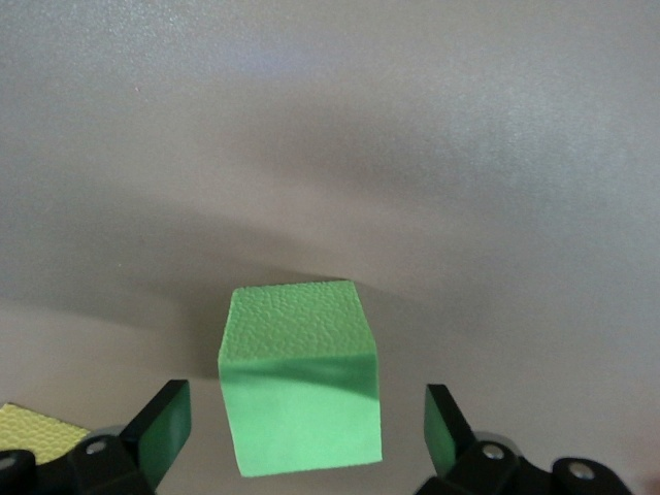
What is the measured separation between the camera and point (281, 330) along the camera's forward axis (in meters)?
0.16

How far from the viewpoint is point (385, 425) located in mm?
243

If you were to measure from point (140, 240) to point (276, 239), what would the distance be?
0.204ft

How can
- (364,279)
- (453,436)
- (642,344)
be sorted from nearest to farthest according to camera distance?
(453,436) → (364,279) → (642,344)

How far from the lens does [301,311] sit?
176 mm

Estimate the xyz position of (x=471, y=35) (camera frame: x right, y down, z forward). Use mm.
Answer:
(57, -89, 163)

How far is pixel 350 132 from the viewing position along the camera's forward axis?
173 mm

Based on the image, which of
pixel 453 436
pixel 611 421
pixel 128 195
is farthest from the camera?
pixel 611 421

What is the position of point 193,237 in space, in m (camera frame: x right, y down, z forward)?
(-0.065, -0.007, 0.185)

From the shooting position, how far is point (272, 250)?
0.19 meters

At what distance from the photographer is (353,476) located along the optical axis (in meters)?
0.26

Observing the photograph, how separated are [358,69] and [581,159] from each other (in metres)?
0.12

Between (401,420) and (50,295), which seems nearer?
(50,295)

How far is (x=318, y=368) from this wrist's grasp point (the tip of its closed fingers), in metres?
0.03

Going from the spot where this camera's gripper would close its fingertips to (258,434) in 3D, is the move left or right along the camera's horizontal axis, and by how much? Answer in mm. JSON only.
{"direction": "left", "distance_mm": 19}

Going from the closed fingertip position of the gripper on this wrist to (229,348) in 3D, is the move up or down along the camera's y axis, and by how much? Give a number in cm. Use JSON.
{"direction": "up", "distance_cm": 2.6}

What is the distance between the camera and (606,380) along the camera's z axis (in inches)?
9.75

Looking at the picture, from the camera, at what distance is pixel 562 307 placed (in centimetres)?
22.2

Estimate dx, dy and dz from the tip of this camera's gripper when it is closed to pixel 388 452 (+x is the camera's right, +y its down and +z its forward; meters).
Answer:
(0.045, 0.065, 0.089)

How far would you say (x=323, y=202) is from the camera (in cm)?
18.5

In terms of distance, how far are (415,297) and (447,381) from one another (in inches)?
2.47

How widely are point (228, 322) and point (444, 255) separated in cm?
10.9

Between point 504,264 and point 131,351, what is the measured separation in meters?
0.20

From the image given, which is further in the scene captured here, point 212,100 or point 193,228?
point 193,228

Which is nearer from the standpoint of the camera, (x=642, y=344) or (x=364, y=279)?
(x=364, y=279)

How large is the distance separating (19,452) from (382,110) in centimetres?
16.6

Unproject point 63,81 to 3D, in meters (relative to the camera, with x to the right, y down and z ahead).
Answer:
(-0.105, -0.066, 0.155)
